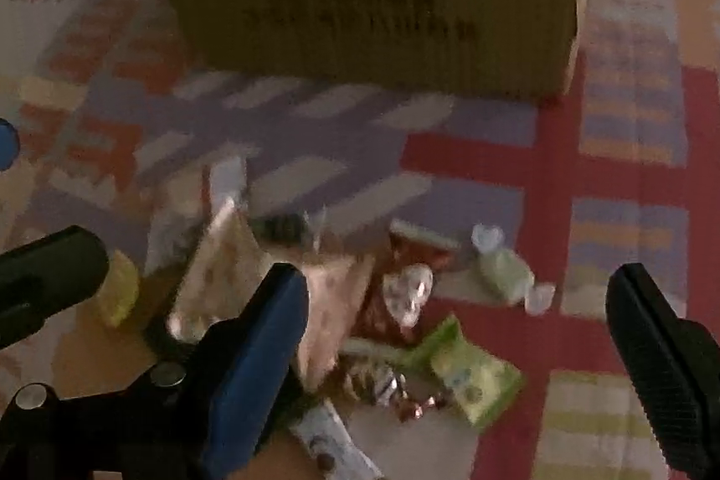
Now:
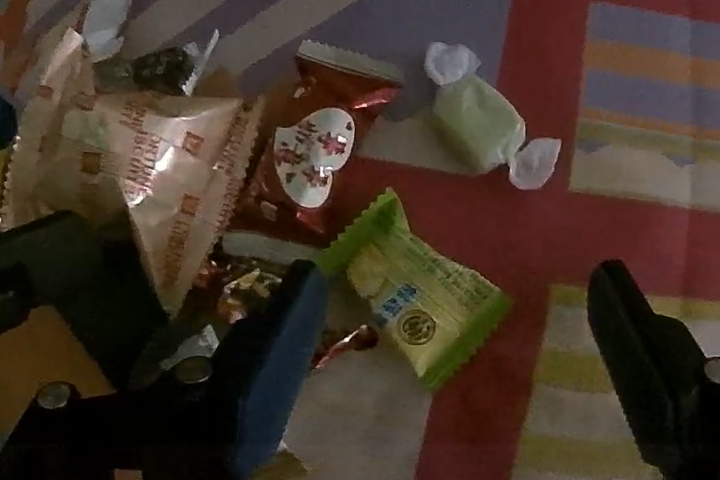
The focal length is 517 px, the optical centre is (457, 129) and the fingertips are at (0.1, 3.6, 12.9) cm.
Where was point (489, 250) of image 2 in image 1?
[513, 350]
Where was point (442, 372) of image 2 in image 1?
[485, 421]
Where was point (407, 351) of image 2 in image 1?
[465, 408]
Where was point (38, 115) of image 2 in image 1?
[205, 255]
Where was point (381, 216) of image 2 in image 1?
[448, 330]
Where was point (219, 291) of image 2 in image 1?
[344, 378]
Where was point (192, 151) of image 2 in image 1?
[328, 289]
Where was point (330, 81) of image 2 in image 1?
[416, 249]
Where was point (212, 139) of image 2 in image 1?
[338, 281]
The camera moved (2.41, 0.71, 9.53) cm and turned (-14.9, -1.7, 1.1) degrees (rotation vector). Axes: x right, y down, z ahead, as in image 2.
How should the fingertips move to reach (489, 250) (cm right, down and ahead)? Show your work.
Same point in image 1: (513, 350)
Lens distortion: too large to triangulate
Depth by eye ≈ 13.7 cm
Right of the camera = (x − centre x) × depth ÷ focal length = (489 − 457) × 13.7 ÷ 517 = 0.8 cm
Down from the camera = (y − centre y) × depth ÷ focal length = (250 − 129) × 13.7 ÷ 517 = 3.2 cm
From the fingertips = (right, down, depth) − fingertips = (0.8, 3.2, 13.7) − (0.1, 3.6, 12.9) = (0.7, -0.4, 0.8) cm
Between the fingers? maybe
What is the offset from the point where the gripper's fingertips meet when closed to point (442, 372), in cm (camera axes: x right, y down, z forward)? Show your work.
Same point in image 1: (485, 421)
Lens distortion: too large to triangulate
Depth by eye ≈ 11.9 cm
Right of the camera ≈ -0.4 cm
Down from the camera ≈ 6.1 cm
From the fingertips = (right, down, depth) − fingertips = (-0.4, 6.1, 11.9) − (0.1, 3.6, 12.9) = (-0.5, 2.5, -1.0) cm
Between the fingers? no
